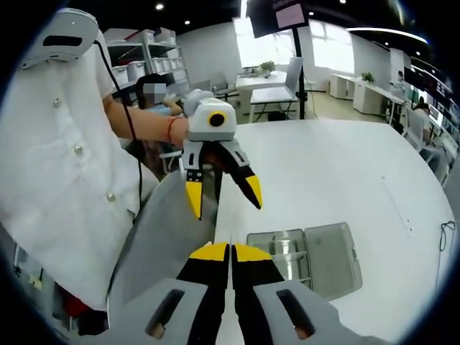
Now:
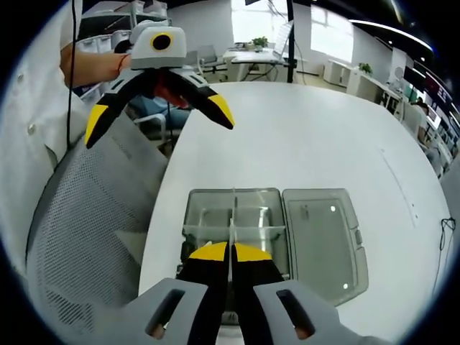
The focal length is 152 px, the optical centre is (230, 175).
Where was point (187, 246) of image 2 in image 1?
hidden
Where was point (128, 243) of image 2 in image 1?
hidden
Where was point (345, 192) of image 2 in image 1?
[346, 224]
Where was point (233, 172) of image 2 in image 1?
[269, 216]
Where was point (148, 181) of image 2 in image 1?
[204, 224]
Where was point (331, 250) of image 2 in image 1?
[335, 263]
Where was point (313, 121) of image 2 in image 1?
[325, 162]
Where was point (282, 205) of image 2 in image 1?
[304, 239]
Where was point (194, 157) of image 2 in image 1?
[237, 204]
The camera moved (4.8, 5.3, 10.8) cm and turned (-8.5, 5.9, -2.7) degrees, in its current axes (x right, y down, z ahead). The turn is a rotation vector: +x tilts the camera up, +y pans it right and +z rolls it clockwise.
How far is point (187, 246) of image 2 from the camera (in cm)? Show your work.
Same point in image 1: hidden, so can't triangulate
Depth ≈ 15.2 cm
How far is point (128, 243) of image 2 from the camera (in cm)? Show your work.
Same point in image 1: hidden, so can't triangulate
Depth ≈ 19.3 cm
